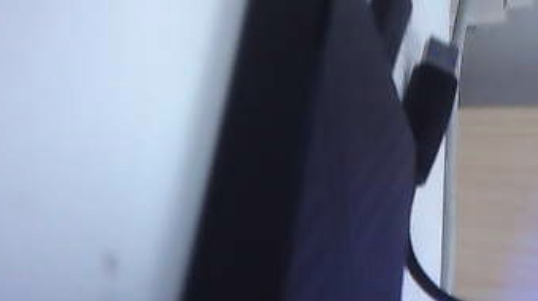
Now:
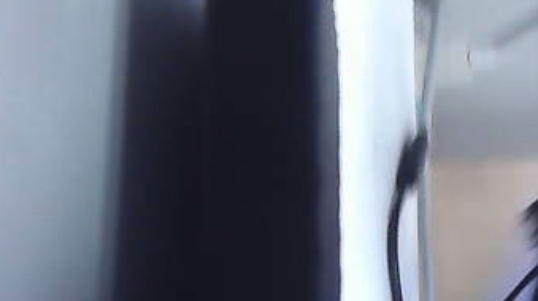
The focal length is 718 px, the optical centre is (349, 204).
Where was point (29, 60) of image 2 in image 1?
out of view
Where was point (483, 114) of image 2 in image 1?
[514, 64]
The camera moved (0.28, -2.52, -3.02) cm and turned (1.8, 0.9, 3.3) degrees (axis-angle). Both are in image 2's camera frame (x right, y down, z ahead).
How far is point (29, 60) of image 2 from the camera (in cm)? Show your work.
Match in image 1: out of view, so can't triangulate
Estimated depth ≈ 8.3 cm
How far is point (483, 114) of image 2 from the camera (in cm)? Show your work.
Match in image 1: (514, 64)
Lens distortion: small
With the camera's turn undone = (514, 64) rotated by (-1.8, -0.9, -3.3) degrees = (494, 79)
Shift in y = 79 - 114 = -35 px
Pixels from centre = 79 - 204 = -125 px
Depth = (focal length * move down - pixels from centre * move ahead) / shift = (718 * (-2.52) - (-125) * (-3.02)) / (-35) = (-1809.36 - 377.5) / (-35) = -2186.86 / (-35) = 62.5 cm
